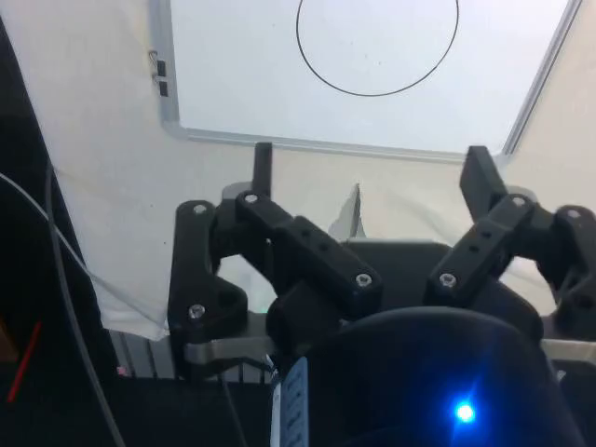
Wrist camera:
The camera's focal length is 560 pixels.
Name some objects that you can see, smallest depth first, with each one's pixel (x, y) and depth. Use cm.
- whiteboard: [434, 79], 57.7 cm
- red stick: [23, 364], 108.5 cm

